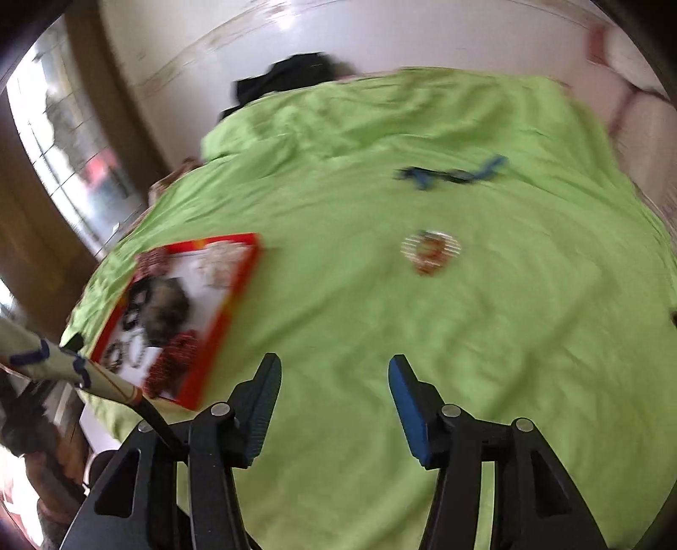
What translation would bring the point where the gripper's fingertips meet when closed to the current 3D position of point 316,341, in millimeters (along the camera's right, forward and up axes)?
(-20, 138, -14)

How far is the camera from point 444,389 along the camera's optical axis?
0.203m

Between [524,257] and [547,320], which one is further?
[524,257]

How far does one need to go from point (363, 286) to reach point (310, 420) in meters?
0.158

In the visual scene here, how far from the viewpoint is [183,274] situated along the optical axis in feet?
1.278

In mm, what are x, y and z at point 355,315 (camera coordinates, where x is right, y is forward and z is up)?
(22, 278, -24)

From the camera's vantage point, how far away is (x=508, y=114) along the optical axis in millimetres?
358

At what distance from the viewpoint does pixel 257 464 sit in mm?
191

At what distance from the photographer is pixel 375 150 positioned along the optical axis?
0.493 metres

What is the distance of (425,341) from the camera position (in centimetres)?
24.1

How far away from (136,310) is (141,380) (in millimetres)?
152

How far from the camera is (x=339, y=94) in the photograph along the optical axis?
480 millimetres

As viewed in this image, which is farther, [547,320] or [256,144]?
[256,144]

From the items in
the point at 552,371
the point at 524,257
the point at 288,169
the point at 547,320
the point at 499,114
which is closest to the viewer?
the point at 552,371

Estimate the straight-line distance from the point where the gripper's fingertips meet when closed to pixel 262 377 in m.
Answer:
0.046

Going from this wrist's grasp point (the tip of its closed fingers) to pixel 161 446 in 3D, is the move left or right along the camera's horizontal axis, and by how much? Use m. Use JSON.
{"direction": "left", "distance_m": 0.053}

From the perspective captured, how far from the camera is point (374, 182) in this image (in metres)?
0.432

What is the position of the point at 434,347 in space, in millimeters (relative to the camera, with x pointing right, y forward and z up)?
(96, 234, -52)

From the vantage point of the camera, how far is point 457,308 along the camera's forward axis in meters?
0.254

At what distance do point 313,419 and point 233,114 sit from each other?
0.784 metres

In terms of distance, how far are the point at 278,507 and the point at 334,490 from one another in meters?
0.053

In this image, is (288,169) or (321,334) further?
(288,169)

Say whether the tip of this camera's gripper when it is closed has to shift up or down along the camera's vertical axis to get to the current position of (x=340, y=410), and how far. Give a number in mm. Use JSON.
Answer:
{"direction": "down", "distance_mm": 67}

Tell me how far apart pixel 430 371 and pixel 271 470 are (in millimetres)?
171

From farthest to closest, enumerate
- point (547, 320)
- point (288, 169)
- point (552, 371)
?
point (288, 169) > point (547, 320) > point (552, 371)

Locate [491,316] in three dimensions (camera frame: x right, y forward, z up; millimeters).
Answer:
(163, 237, -25)

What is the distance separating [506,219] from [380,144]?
1.035ft
